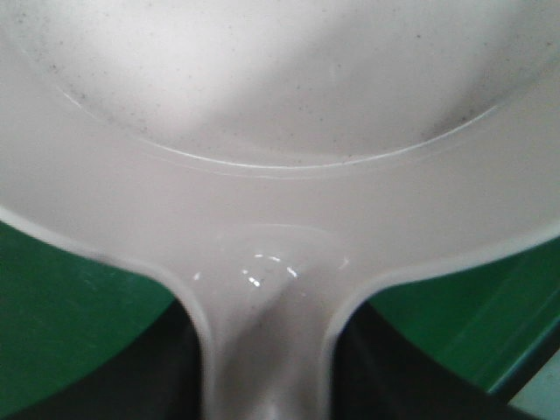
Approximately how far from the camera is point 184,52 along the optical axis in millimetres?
138

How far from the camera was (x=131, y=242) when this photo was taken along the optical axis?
4.21 inches

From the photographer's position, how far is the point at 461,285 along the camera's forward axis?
184 mm

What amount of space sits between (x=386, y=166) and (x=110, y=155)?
0.09m

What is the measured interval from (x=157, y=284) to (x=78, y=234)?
85 mm

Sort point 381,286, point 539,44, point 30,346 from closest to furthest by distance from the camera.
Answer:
point 381,286
point 539,44
point 30,346

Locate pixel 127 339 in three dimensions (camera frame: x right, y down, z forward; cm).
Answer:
(-6.6, 7.0, 20.4)

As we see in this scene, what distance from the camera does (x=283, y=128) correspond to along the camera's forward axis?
14.3 centimetres

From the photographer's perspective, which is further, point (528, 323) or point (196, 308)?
point (528, 323)

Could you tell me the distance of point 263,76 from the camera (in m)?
0.14

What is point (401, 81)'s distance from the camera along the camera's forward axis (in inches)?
5.30

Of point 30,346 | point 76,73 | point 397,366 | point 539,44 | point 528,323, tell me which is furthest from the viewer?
point 30,346

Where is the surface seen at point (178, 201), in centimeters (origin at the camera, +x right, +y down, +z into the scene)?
(-2.6, 0.3, 12.3)

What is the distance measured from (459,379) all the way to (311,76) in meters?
0.10

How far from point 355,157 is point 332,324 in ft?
0.22

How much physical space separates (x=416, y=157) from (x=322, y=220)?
0.130ft

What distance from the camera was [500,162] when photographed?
0.364ft

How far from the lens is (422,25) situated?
11.7 cm

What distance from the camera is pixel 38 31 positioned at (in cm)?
12.1

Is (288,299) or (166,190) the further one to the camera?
(166,190)

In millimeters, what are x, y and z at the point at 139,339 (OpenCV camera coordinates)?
(-25, 29, 84)

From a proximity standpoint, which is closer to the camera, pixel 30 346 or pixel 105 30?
pixel 105 30

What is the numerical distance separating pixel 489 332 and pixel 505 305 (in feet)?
0.05
